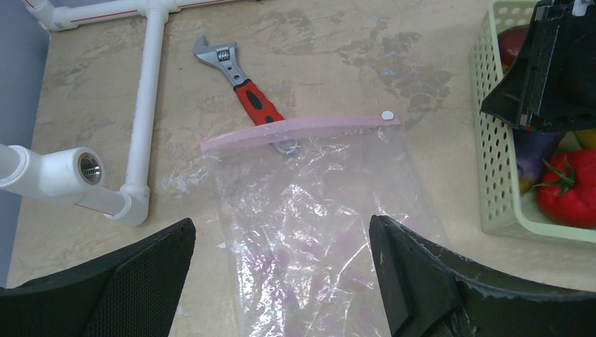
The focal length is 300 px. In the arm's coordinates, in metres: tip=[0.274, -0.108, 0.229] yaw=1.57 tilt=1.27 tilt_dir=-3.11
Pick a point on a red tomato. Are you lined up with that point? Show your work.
Red tomato: at (566, 193)
Going straight down, the gripper lands at: (311, 271)
Gap right in the image ≈ 0.260 m
Gap up in the image ≈ 0.064 m
Image right, in the arm's axes = (cos(yaw), sin(yaw)) = (cos(1.57), sin(1.57)) = (0.001, 1.000)
Image up, in the arm's axes = (-sin(yaw), cos(yaw)) = (-1.000, 0.001)
Move = gap right × image right + gap up × image up = 0.260 × (0.001, 1.000) + 0.064 × (-1.000, 0.001) = (-0.064, 0.260) m
Target = tip + move = (0.274, -0.108) + (-0.064, 0.260) = (0.210, 0.152) m
Length of the move = √((-0.064)² + 0.260²) = 0.268 m
Lined up (within 0.02 m)? 0.268 ≥ 0.02, so no
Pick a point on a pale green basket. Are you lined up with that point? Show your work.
Pale green basket: at (514, 217)
Going straight down, the gripper lands at: (311, 271)
Gap right in the image ≈ 0.193 m
Gap up in the image ≈ 0.035 m
Image right, in the arm's axes = (cos(yaw), sin(yaw)) = (cos(1.57), sin(1.57)) = (0.001, 1.000)
Image up, in the arm's axes = (-sin(yaw), cos(yaw)) = (-1.000, 0.001)
Move = gap right × image right + gap up × image up = 0.193 × (0.001, 1.000) + 0.035 × (-1.000, 0.001) = (-0.035, 0.193) m
Target = tip + move = (0.274, -0.108) + (-0.035, 0.193) = (0.239, 0.085) m
Length of the move = √((-0.035)² + 0.193²) = 0.196 m
Lined up (within 0.02 m)? 0.196 ≥ 0.02, so no
